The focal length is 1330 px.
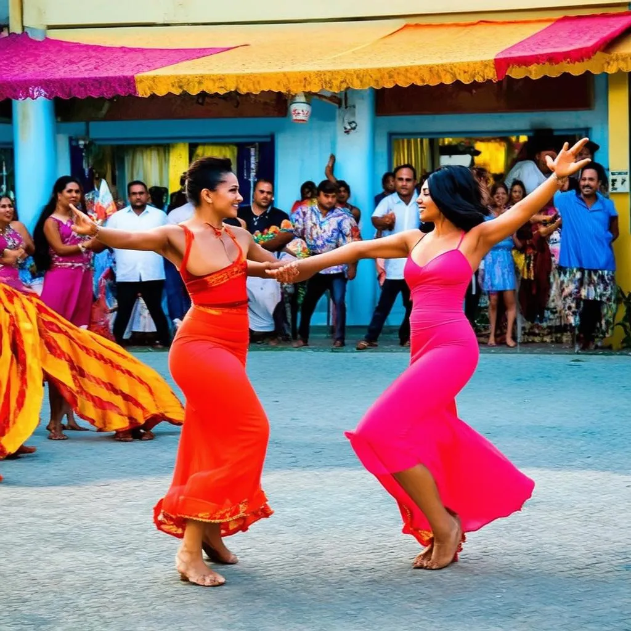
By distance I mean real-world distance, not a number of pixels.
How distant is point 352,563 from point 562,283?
8494 mm

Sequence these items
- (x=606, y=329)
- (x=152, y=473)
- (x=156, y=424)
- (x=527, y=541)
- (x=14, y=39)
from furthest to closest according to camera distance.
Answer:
(x=14, y=39)
(x=606, y=329)
(x=156, y=424)
(x=152, y=473)
(x=527, y=541)

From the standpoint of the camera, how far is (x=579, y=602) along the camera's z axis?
15.9ft

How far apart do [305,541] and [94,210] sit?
9481 mm

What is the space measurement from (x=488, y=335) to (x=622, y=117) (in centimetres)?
278

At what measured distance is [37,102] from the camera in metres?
16.0

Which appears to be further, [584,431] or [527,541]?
[584,431]

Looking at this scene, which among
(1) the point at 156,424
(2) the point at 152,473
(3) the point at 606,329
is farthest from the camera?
(3) the point at 606,329

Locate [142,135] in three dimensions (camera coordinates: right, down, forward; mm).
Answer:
(-2185, -2278, 16828)

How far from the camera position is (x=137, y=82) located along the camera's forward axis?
1429cm

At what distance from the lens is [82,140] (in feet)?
55.1

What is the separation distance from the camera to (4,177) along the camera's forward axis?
17.2 meters

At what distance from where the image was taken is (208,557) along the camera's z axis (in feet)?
18.5

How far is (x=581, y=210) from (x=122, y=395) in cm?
597

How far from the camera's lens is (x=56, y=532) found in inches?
243

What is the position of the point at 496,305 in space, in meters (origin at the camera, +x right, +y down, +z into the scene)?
(1.91, -0.11, 14.05)

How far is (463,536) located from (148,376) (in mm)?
4096

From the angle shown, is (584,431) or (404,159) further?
(404,159)

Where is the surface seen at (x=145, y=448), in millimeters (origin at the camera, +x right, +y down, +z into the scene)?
(-1109, 864, 8664)

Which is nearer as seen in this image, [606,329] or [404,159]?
[606,329]

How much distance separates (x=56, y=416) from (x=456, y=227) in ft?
14.1

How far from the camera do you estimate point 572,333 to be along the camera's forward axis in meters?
14.1

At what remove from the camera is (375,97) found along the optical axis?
631 inches
